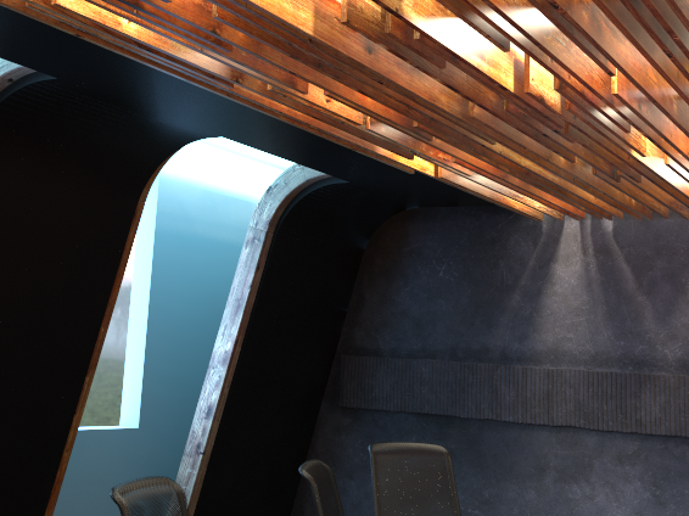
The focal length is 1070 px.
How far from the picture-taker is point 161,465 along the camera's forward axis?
9244mm

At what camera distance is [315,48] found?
427 centimetres

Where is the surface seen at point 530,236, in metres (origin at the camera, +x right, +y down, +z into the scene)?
(1.55, -0.19, 9.22)

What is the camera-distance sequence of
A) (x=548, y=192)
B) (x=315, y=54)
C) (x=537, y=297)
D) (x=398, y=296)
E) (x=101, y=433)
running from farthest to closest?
(x=398, y=296) → (x=537, y=297) → (x=101, y=433) → (x=548, y=192) → (x=315, y=54)

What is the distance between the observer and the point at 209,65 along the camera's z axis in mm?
4666

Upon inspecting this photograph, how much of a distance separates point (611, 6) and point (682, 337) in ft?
17.7

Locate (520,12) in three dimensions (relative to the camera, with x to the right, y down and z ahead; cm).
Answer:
(65, -90, 390)

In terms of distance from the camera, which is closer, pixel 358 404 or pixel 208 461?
pixel 208 461

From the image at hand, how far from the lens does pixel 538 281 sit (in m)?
9.15

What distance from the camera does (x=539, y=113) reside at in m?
5.24

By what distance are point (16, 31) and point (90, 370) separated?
3092 mm

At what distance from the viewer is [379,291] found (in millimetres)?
9819

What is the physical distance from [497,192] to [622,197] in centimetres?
88

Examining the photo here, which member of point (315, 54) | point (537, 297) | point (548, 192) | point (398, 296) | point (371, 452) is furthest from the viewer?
point (398, 296)

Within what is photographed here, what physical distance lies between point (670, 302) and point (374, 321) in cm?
254

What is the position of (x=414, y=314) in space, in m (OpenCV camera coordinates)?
(0.60, 0.48, 9.64)

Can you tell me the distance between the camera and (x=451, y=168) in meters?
6.93

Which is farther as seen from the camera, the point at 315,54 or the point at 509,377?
the point at 509,377

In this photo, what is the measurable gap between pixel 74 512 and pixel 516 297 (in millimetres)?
3934

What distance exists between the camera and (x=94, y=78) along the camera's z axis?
5374mm

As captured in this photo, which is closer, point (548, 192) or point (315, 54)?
point (315, 54)

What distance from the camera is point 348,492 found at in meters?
9.77

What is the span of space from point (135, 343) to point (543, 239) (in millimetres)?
3525
